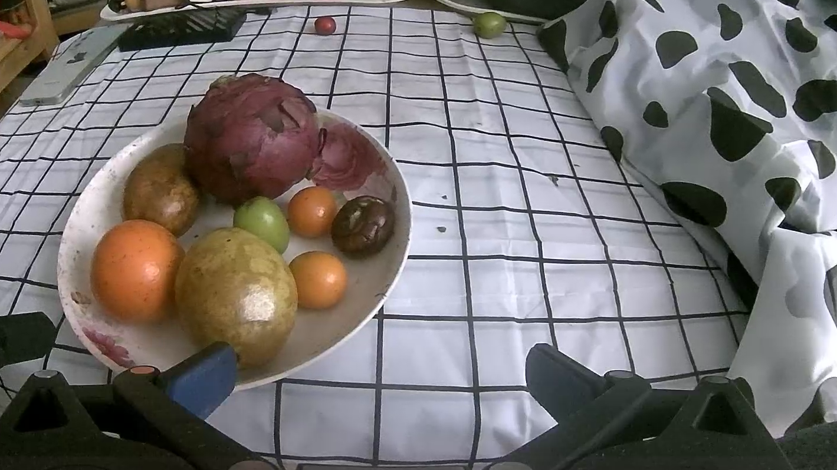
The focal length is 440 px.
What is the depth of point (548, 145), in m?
0.32
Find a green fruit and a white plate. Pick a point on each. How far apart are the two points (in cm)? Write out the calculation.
Green fruit: at (258, 216), depth ≈ 21.5 cm
White plate: at (117, 344), depth ≈ 18.7 cm
Offset in the image plane ≈ 9.4 cm
Depth offset = 21.5 − 18.7 = 2.8 cm
Distance = √(offset in the image plane² + depth offset²) = √(9.4² + 2.8²) = 9.8 cm
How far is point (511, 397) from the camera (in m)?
0.20
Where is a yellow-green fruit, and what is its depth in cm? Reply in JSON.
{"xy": [235, 288], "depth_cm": 17.1}
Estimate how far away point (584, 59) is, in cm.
37.3
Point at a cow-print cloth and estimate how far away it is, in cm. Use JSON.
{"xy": [714, 62], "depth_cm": 30.0}
